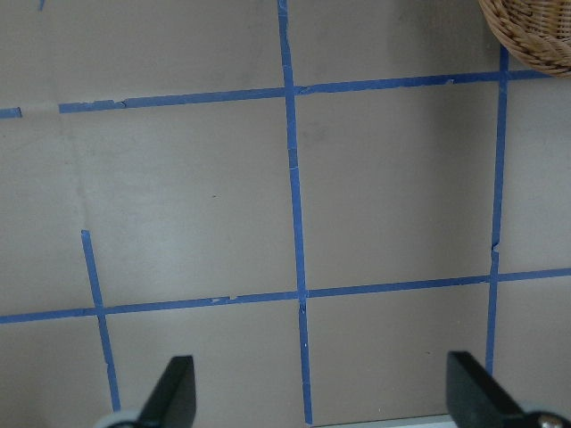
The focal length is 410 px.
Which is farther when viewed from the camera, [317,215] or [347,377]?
[347,377]

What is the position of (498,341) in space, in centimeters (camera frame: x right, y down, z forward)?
(27.3, 16.5, 53.6)

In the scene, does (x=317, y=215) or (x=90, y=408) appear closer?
(x=317, y=215)

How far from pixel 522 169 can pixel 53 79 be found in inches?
21.00

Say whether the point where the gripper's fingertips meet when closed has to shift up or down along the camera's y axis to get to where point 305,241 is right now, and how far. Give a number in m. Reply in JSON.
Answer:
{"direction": "up", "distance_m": 0.025}

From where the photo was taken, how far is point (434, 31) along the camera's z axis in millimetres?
444

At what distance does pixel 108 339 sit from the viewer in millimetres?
514

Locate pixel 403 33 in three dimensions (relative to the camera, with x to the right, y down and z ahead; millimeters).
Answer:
(124, -193, 443)

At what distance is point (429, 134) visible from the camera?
470mm

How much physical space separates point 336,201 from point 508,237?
0.705ft

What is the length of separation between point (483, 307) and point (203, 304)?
0.350m

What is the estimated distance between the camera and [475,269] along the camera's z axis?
0.511 m

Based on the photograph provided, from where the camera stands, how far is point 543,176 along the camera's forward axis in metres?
0.487

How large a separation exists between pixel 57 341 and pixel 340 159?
412 mm

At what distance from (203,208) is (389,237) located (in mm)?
222

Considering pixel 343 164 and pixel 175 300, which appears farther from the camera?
pixel 175 300

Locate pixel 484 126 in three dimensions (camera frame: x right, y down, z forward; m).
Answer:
(0.223, -0.100, 0.470)

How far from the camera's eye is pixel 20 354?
515mm

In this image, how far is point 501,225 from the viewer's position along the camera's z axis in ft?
1.635

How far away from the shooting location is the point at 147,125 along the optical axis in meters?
0.455

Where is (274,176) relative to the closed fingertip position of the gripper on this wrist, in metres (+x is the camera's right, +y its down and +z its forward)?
(-0.027, -0.100, 0.314)

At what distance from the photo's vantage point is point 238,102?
453 millimetres

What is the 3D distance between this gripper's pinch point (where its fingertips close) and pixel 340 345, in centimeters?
38.8

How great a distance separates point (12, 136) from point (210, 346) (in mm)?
331

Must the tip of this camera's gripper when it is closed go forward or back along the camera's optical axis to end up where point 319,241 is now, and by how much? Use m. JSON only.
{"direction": "forward", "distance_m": 0.334}
